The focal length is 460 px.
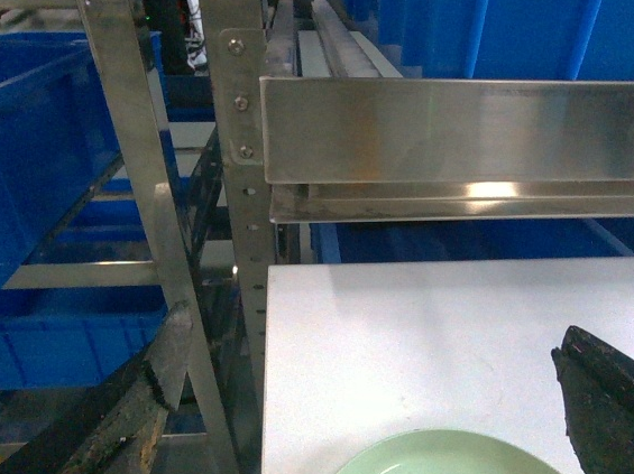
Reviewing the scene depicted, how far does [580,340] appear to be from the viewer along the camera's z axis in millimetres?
91

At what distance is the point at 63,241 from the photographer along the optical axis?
0.577 m

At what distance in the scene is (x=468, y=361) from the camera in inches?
13.23

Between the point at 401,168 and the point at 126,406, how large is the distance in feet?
0.874

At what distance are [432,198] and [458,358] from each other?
123 millimetres

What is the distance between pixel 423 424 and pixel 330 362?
0.078 metres

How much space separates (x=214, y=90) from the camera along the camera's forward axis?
408mm

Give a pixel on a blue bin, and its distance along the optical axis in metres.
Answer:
[15,160], 0.465 metres

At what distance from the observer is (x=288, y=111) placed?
0.935 ft

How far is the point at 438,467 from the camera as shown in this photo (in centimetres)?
26.6

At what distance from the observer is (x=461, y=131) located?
0.981ft

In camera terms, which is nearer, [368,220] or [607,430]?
[607,430]

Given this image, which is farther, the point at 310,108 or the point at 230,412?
the point at 230,412

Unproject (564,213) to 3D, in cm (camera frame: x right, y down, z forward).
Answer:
(19.3, -1.9, 34.7)

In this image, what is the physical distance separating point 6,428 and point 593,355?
0.987 metres

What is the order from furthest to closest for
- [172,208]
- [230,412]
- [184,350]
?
[230,412], [172,208], [184,350]

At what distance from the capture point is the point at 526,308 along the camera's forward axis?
0.377 meters

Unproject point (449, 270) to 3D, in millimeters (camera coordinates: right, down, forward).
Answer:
(121, 31, 411)
